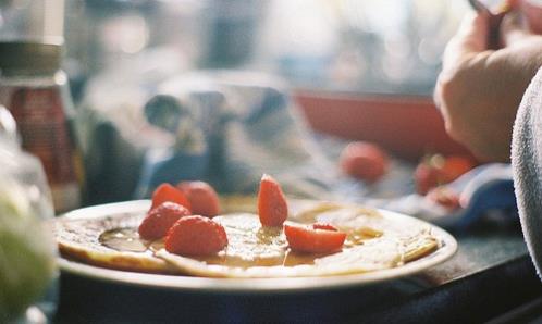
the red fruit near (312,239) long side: 4cm
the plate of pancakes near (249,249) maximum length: 26cm
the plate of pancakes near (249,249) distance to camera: 74cm
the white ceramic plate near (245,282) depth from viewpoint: 65cm
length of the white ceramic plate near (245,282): 23cm
